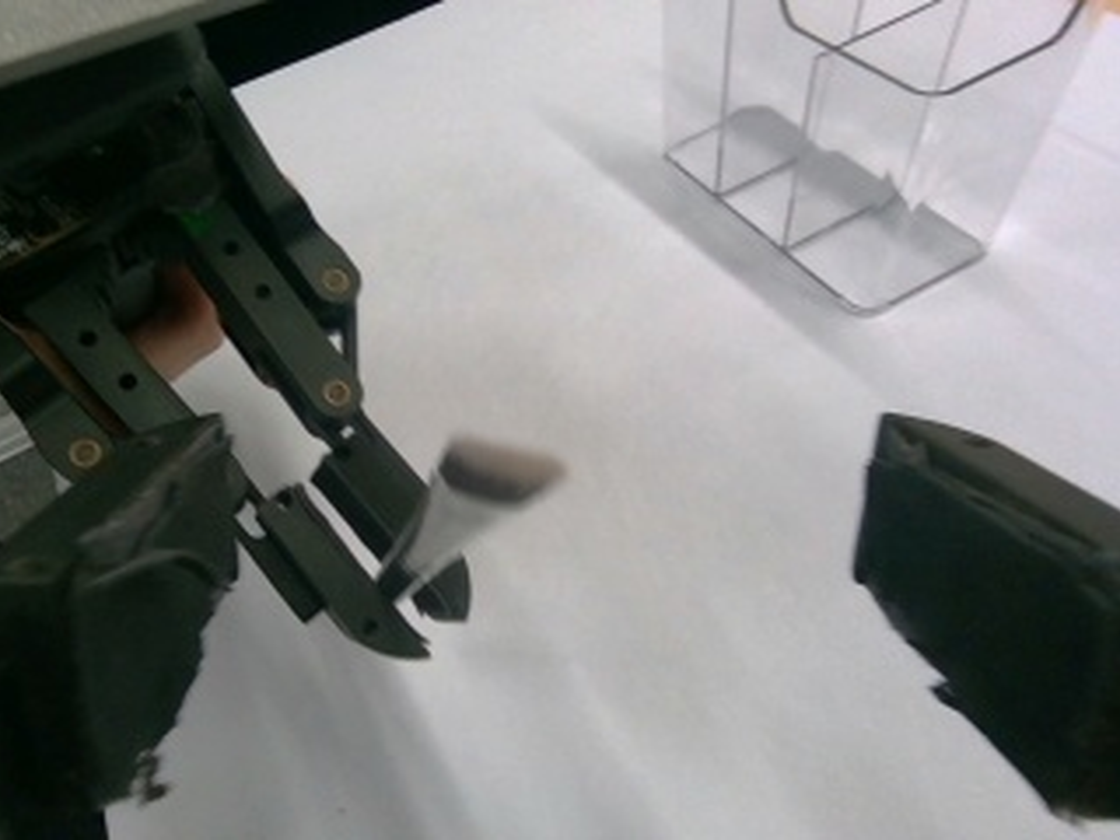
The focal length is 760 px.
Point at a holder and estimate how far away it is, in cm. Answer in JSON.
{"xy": [869, 159], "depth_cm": 22.8}
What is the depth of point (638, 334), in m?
0.285
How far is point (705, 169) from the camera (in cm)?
31.8
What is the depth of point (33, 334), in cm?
13.7
